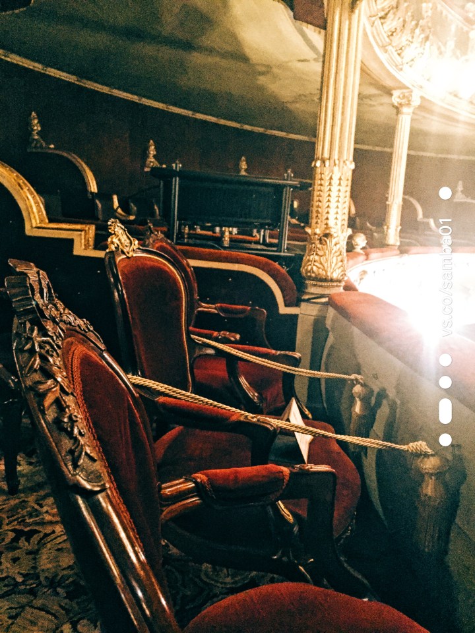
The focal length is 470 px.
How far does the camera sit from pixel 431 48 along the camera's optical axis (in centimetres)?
746

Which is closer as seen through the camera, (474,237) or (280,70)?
(280,70)

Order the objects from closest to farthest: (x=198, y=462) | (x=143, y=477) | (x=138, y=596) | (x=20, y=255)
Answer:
1. (x=138, y=596)
2. (x=143, y=477)
3. (x=198, y=462)
4. (x=20, y=255)

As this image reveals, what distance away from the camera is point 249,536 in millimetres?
1198

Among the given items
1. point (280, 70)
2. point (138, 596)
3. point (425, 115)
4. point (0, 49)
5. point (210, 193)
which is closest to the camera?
point (138, 596)

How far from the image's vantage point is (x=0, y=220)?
2.74 metres

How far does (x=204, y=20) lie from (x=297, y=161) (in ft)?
20.6

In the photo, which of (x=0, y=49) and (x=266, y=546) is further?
(x=0, y=49)

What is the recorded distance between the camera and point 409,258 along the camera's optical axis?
7.00m

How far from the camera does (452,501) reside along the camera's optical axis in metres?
1.36

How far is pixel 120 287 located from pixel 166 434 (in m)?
0.57

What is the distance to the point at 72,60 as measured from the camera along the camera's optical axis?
652cm

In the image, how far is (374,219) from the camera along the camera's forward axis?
13.3 m

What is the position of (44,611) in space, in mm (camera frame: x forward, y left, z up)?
(1431, 591, -903)

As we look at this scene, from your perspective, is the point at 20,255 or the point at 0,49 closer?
the point at 20,255

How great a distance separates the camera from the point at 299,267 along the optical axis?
374 cm

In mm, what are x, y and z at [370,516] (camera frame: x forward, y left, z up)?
(2053, -584, -879)

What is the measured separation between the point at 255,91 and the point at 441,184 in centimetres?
823

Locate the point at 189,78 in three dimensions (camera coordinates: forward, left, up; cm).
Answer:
(766, 78, 390)

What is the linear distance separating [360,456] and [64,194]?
5516 mm

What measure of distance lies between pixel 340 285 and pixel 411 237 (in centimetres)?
804

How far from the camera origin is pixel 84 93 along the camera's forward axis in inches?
291

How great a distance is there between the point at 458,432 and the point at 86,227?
2.32 m
